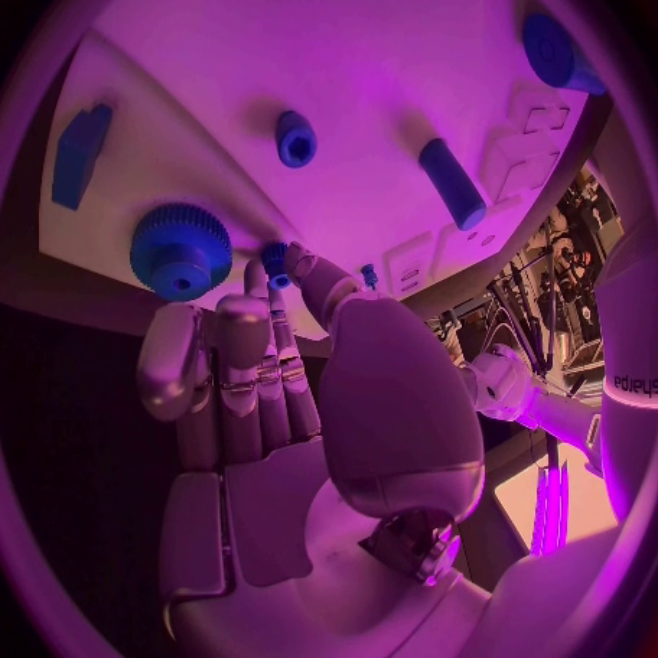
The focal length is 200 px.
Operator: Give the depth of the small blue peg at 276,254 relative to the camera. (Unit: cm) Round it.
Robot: 12 centimeters.
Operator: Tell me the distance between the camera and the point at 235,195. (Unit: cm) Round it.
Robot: 8 centimeters.
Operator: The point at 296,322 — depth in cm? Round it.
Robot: 25 centimeters.
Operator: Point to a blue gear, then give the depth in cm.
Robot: 181,248, 8 centimeters
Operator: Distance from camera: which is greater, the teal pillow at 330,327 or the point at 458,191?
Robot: This photo doesn't show any teal pillow.
